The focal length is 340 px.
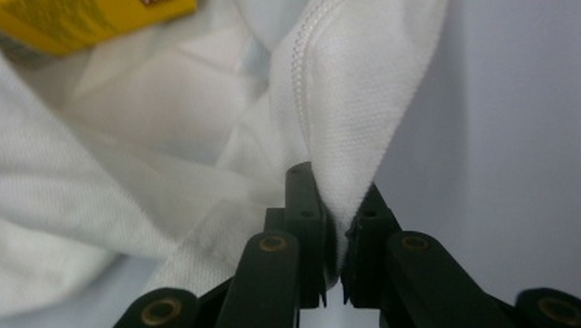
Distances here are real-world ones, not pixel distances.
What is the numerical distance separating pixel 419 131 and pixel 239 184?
3.03 inches

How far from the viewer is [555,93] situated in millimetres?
134

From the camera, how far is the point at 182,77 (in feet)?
0.49

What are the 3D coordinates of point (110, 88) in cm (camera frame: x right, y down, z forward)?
(-8.4, -3.5, 15.6)

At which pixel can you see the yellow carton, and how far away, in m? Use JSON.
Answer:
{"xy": [88, 14], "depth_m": 0.153}

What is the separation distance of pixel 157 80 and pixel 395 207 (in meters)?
0.12

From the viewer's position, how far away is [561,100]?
0.13m

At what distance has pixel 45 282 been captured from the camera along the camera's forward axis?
0.14m

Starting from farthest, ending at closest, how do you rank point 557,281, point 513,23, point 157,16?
1. point 157,16
2. point 513,23
3. point 557,281

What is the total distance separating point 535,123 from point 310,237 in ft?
0.37

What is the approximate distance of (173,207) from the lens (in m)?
0.12

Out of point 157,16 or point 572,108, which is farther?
point 157,16

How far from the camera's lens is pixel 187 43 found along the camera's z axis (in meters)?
0.16

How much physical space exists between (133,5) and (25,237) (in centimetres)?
11.6

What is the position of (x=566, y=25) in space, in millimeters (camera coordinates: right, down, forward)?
(114, -58, 138)

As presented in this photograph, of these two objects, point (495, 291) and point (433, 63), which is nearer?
point (495, 291)

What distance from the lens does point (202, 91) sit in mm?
147

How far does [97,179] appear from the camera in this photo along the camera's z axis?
0.12 m
